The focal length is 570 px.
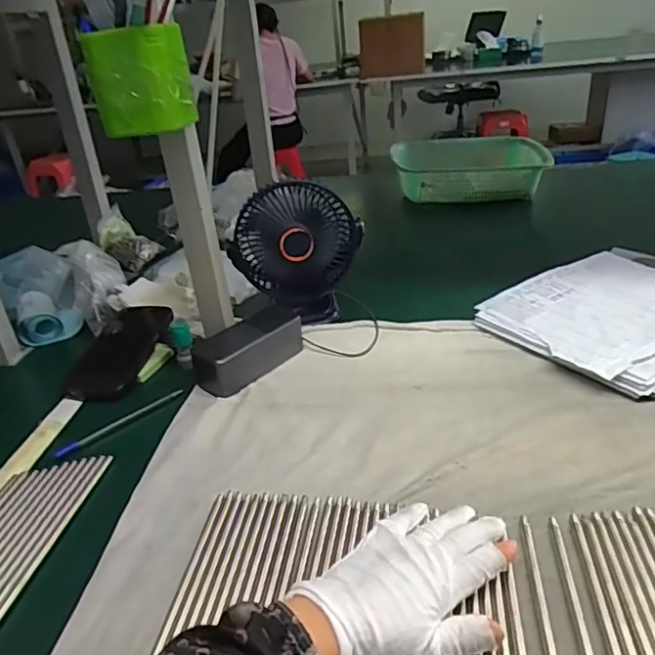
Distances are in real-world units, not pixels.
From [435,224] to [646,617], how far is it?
92.9 centimetres

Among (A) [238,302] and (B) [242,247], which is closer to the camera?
(B) [242,247]

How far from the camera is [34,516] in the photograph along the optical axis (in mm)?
508

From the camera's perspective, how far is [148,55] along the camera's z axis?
1.550ft

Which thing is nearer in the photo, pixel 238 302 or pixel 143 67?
pixel 143 67

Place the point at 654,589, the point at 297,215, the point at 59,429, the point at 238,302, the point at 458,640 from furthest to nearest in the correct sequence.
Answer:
the point at 238,302
the point at 297,215
the point at 59,429
the point at 654,589
the point at 458,640

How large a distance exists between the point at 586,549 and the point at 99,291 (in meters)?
0.67

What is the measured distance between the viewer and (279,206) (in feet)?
2.30

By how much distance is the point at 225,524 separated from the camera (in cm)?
46.3

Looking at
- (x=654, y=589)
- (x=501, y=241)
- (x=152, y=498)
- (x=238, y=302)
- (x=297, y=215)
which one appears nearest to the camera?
(x=654, y=589)

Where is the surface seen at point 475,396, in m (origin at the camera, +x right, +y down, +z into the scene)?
(0.152, 0.071, 0.584)

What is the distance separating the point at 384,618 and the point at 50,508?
0.33 metres

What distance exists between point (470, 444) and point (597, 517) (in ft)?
0.40

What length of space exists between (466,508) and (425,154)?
95.6 cm

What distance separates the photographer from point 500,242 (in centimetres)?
120.0

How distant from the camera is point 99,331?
777 millimetres

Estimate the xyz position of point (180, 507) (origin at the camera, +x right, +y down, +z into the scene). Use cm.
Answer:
(-12.6, 15.5, 49.1)

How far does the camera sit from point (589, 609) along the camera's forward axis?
1.225 ft

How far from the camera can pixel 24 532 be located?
0.50 metres

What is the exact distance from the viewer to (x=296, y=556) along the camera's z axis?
431 millimetres

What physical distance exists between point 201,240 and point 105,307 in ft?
0.86

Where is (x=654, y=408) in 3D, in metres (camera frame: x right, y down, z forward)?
(0.311, 0.077, 0.544)

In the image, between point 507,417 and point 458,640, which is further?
point 507,417
